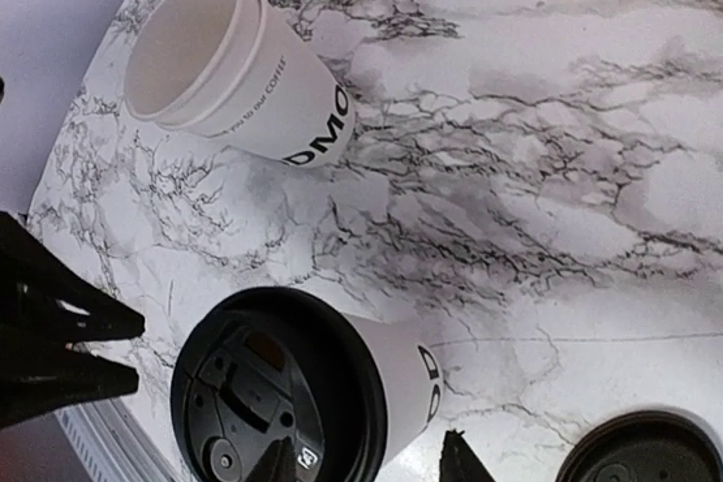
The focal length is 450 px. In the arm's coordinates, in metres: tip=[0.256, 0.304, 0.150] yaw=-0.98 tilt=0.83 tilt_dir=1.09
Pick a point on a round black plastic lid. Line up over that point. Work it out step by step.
Round black plastic lid: pixel (642, 481)
Where the gripper would land: (492, 391)
Offset right in the picture: about 0.076 m
Offset up in the picture: about -0.044 m
Picture right, in the arm's axes = (cos(yaw), sin(yaw)) = (cos(-0.98), sin(-0.98)) = (0.557, -0.830)
Picture up, in the arm's axes = (-sin(yaw), cos(yaw)) = (0.830, 0.557)
Move = offset right * picture right + offset up * picture up = 0.076 * (0.557, -0.830) + (-0.044) * (0.830, 0.557) = (0.006, -0.088) m
Goal = tip + move = (0.256, 0.304) + (0.006, -0.088) = (0.262, 0.216) m
Length of the move = sqrt(0.006^2 + (-0.088)^2) = 0.088 m
Lined up before moving (within 0.02 m)? 0.088 >= 0.02, so no
